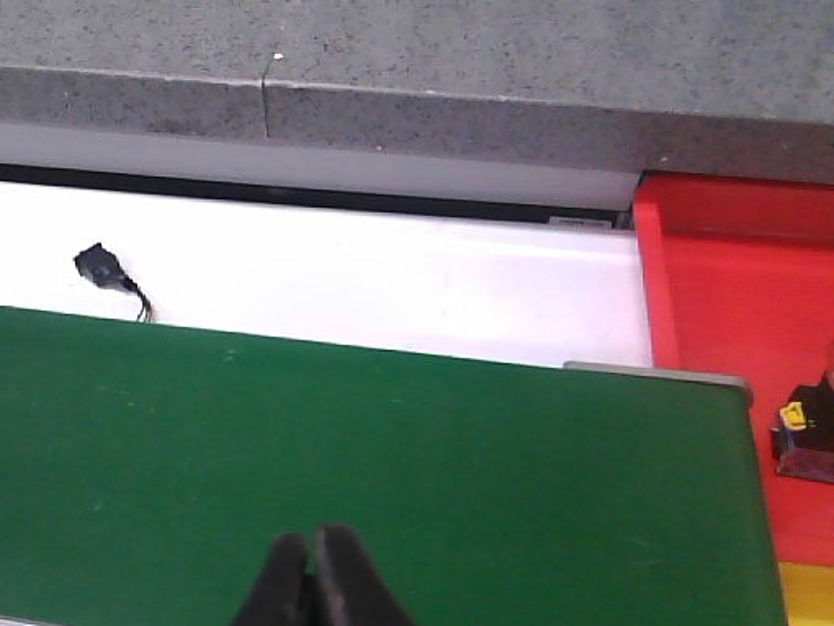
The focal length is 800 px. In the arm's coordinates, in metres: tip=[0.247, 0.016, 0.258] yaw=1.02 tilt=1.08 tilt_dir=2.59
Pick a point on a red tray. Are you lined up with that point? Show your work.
Red tray: pixel (736, 278)
Where the gripper would land, going straight down: below the picture
Gap right in the picture ≈ 0.247 m
Gap up in the picture ≈ 0.301 m
Picture right, in the arm's axes = (cos(yaw), sin(yaw)) = (cos(1.02), sin(1.02)) = (0.523, 0.852)
Picture up, in the arm's axes = (-sin(yaw), cos(yaw)) = (-0.852, 0.523)
Move = gap right × picture right + gap up × picture up = 0.247 × (0.523, 0.852) + 0.301 × (-0.852, 0.523) = (-0.127, 0.368) m
Goal = tip + move = (0.247, 0.016) + (-0.127, 0.368) = (0.120, 0.384) m
Length of the move = √((-0.127)² + 0.368²) = 0.389 m
Lined up (within 0.02 m)? 0.389 ≥ 0.02, so no
